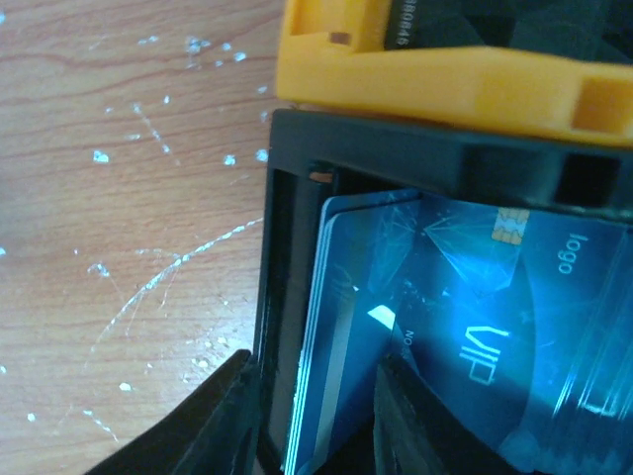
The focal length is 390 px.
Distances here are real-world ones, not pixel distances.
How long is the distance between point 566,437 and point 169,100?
0.560 ft

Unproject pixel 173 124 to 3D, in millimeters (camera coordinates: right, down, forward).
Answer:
(-52, -40, 140)

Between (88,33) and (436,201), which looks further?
(88,33)

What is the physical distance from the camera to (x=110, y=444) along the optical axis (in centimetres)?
18.4

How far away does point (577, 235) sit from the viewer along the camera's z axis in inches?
4.04

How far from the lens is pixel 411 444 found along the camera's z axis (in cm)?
6.4

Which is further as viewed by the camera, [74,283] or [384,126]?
[74,283]

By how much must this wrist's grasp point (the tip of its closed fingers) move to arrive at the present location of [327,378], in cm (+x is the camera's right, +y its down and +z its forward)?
(0.2, 0.5, 0.5)

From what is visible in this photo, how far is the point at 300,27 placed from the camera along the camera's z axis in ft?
0.28

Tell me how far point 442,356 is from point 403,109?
0.292 ft

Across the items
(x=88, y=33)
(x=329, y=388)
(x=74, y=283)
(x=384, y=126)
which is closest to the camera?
(x=384, y=126)

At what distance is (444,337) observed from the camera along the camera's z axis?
0.12m

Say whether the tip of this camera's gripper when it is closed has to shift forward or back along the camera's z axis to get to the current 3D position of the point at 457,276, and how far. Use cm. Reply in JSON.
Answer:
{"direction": "forward", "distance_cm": 2.3}

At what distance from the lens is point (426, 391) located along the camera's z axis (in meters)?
0.07

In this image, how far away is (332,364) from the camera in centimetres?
10.1

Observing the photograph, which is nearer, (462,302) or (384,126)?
(384,126)

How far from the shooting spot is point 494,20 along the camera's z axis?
105mm

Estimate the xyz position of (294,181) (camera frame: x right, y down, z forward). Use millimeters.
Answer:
(-5, -12, 87)

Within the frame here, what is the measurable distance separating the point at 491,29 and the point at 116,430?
0.22m

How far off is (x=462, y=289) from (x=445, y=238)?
0.02 m

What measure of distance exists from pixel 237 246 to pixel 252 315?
2.9 centimetres

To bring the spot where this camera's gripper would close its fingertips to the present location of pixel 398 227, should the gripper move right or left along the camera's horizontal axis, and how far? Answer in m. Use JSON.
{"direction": "right", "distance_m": 0.022}

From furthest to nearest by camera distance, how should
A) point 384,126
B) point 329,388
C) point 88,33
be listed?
point 88,33 → point 329,388 → point 384,126

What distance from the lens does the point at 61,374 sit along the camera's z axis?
17.8 centimetres

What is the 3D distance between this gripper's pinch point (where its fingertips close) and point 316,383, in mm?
4

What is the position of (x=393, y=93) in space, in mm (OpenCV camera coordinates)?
(13, -24, 64)

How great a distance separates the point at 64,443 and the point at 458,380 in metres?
0.19
